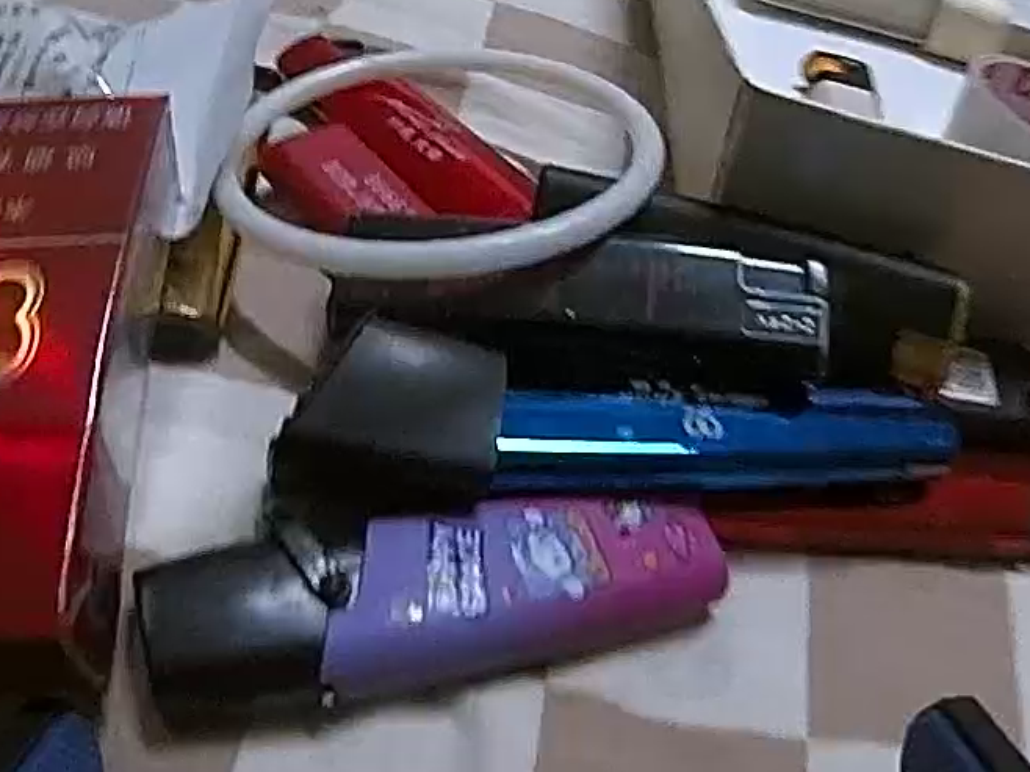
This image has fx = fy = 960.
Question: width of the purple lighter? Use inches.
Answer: 0.9 inches.

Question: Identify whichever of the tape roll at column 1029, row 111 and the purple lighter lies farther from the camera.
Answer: The tape roll.

